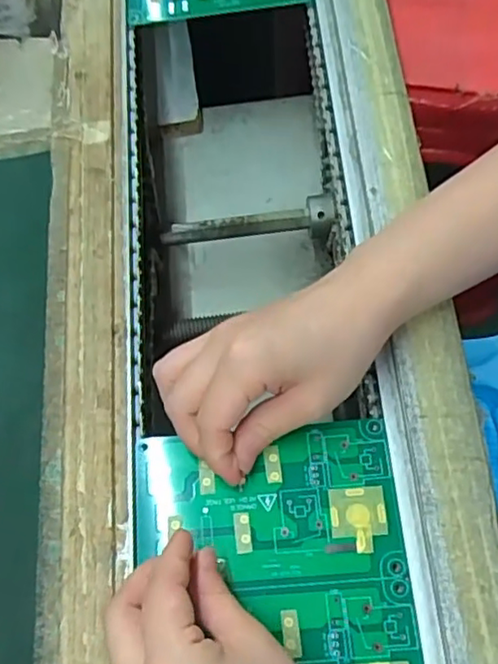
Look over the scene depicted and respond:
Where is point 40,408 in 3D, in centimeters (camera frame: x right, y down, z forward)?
(-11.6, 4.4, 33.6)

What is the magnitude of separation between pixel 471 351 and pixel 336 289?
0.211 m

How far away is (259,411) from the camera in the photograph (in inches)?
12.32

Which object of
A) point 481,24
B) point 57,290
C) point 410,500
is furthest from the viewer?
point 481,24

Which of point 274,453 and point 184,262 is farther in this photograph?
point 184,262

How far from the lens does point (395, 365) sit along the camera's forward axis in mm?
341

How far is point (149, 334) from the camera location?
0.408 meters

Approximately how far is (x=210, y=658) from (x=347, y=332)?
16.3 centimetres

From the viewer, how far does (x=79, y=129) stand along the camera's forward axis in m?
0.426

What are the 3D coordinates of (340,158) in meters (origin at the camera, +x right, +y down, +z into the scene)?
(0.059, -0.110, 0.422)

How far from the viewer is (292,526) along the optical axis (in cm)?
31.1

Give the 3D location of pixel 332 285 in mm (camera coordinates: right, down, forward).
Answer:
(44, -23, 333)

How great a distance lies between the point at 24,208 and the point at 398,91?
0.251 metres

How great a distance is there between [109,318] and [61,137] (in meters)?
0.140

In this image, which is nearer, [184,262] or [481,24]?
[184,262]

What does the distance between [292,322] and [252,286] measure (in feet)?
0.721

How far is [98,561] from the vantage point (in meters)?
0.297

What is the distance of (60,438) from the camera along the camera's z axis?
32.7 cm

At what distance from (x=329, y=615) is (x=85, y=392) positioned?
6.94 inches

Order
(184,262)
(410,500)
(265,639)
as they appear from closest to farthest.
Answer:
1. (265,639)
2. (410,500)
3. (184,262)

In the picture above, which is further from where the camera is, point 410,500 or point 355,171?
point 355,171

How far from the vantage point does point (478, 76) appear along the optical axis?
808 millimetres

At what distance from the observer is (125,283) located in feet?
1.243
